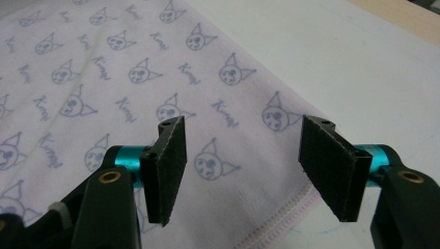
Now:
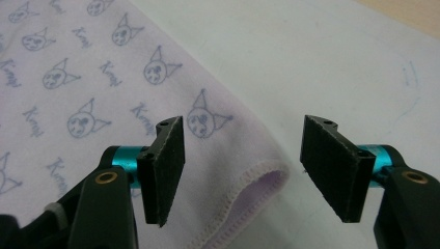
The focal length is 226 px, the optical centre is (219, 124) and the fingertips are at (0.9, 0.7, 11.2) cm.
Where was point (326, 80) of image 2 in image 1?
[374, 91]
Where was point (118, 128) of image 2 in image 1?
[202, 119]
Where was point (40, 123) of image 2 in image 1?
[132, 112]
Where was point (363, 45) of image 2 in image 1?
[405, 63]
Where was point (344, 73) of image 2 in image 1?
[389, 86]
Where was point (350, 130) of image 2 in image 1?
[397, 133]
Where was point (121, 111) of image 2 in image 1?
[203, 105]
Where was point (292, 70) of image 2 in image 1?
[345, 81]
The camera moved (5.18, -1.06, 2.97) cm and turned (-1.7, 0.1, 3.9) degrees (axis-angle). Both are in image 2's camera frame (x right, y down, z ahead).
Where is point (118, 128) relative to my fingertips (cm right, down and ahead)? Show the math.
Same point in image 1: (202, 119)
Lens distortion: small
Without the rotation = (202, 119) rotated by (1.7, -0.1, -3.9) degrees = (201, 113)
Disparity in x = 201 - 118 = 83 px
Pixels from centre = 201 - 219 = -18 px
Depth = (focal length × move right - pixels from centre × move ahead) / disparity = (226 × 5.18 - (-18) × 2.97) / 83 = (1170.68 - (-53.46)) / 83 = 1224.14 / 83 = 14.7 cm
Right of the camera = (x - centre x) × depth / focal length = (118 - 219) × 14.7 / 226 = -6.6 cm
Down from the camera = (y - centre y) × depth / focal length = (128 - 124) × 14.7 / 226 = 0.3 cm
From the fingertips = (right, down, depth) - fingertips = (-6.6, 0.3, 14.7) - (0.9, 0.7, 11.2) = (-7.5, -0.4, 3.5) cm
Between the fingers? no
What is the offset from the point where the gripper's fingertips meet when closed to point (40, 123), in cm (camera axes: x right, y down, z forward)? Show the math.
Same point in image 1: (132, 112)
Lens distortion: small
Without the rotation = (132, 112) rotated by (1.7, -0.1, -3.9) degrees = (131, 111)
Disparity in x = 131 - 40 = 91 px
Pixels from centre = 131 - 219 = -88 px
Depth = (focal length × move right - pixels from centre × move ahead) / disparity = (226 × 5.18 - (-88) × 2.97) / 91 = (1170.68 - (-261.36)) / 91 = 1432.04 / 91 = 15.7 cm
Right of the camera = (x - centre x) × depth / focal length = (40 - 219) × 15.7 / 226 = -12.4 cm
Down from the camera = (y - centre y) × depth / focal length = (123 - 124) × 15.7 / 226 = -0.1 cm
From the fingertips = (right, down, depth) - fingertips = (-12.4, -0.1, 15.7) - (0.9, 0.7, 11.2) = (-13.3, -0.8, 4.5) cm
Between the fingers? no
